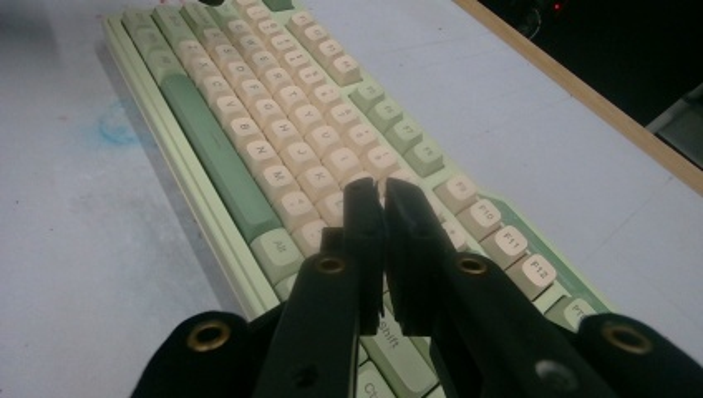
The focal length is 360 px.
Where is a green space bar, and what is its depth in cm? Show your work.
Position in the image: (241, 194)
Endpoints: (202, 164), (231, 146)
Size in pixels = sqrt((231 - 202)**2 + (164 - 146)**2) = 34 px
Physical size ~ 1.7 cm
Distance = focal length * physical size / size in pixels = 360 * 1.7 / 34 = 18.0 cm
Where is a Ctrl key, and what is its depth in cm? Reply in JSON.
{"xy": [372, 377], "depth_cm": 13.6}
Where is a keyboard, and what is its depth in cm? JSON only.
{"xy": [277, 123], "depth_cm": 20.2}
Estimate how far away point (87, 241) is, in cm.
16.8
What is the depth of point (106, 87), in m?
0.228
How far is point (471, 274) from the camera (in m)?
0.070
